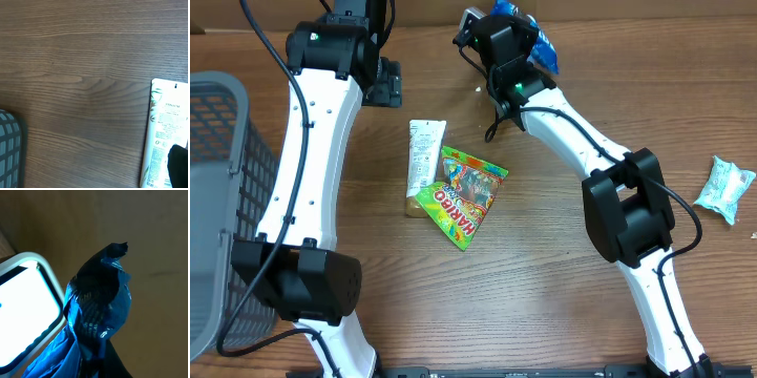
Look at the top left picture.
1. Report fingertip-to-white tube at (170, 131) range. A rough figure will do.
23 centimeters.
